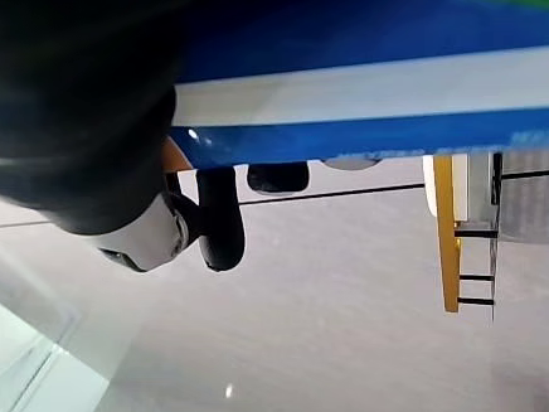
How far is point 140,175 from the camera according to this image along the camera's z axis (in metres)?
0.08

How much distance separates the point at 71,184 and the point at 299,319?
84.5 centimetres

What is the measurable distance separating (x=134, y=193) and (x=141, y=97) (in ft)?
0.07

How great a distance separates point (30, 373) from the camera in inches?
64.92

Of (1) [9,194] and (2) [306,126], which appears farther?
(2) [306,126]

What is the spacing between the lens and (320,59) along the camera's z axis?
7.9cm

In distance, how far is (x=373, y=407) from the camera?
102.8cm

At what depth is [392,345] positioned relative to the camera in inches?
33.41

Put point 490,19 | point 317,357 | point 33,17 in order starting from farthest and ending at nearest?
point 317,357
point 490,19
point 33,17

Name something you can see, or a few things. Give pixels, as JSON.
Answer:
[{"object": "box", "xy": [417, 78]}]

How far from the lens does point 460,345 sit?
0.79 m

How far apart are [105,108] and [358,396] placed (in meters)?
1.10

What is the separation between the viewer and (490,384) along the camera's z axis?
2.759 ft

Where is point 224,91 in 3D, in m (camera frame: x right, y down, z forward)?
(-0.011, -0.025, 0.088)

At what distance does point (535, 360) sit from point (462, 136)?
83.9cm

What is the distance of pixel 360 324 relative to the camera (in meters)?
0.83

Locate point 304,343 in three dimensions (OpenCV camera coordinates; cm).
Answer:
(6.8, 32.1, 92.0)

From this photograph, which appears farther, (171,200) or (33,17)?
(171,200)
